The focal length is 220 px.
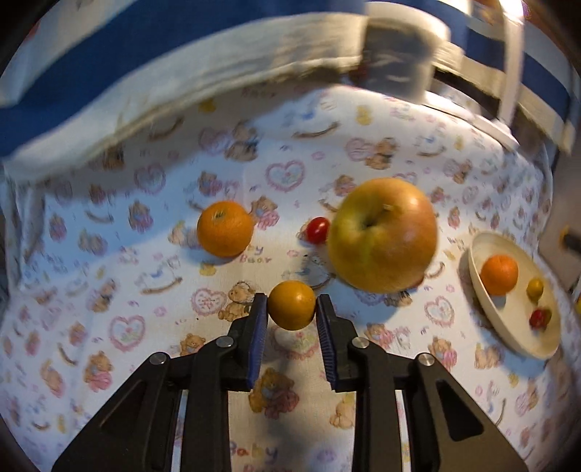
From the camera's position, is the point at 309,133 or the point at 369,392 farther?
the point at 309,133

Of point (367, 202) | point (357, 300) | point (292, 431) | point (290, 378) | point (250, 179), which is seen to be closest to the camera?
point (292, 431)

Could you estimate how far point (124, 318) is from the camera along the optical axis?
0.137 m

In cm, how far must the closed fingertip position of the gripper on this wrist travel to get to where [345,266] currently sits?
4.6

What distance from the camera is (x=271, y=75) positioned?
115 mm

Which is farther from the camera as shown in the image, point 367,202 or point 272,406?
point 367,202

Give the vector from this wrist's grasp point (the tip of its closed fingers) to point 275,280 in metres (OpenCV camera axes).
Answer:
(-0.011, -0.004, 0.051)

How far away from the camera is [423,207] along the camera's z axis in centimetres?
12.8

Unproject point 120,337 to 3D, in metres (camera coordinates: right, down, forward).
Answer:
(-0.131, 0.074, 0.124)

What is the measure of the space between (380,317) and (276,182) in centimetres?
14.9

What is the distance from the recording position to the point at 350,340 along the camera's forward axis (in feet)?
0.265

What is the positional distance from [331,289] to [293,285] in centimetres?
7.1

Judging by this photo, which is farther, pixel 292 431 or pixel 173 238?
pixel 173 238

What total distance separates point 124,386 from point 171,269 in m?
0.147

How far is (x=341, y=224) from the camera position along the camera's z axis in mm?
156

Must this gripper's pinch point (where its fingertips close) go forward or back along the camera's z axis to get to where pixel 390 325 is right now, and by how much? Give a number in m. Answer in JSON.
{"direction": "forward", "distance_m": 0.023}

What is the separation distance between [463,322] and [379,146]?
0.611 feet

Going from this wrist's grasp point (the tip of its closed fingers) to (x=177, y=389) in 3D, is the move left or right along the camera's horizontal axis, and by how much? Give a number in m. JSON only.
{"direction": "left", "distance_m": 0.041}

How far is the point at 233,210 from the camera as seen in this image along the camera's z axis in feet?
0.605

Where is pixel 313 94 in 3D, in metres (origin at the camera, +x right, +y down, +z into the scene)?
(0.020, -0.121, 0.152)

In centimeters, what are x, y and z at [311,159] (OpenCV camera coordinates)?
(2.0, -7.6, 19.2)

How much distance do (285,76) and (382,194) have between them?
10.3 cm

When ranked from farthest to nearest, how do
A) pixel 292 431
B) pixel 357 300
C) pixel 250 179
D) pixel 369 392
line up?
pixel 250 179 → pixel 357 300 → pixel 292 431 → pixel 369 392

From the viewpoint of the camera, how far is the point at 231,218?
0.180 metres

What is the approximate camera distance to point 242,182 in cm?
19.8

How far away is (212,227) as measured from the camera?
174 mm

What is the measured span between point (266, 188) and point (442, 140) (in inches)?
7.81
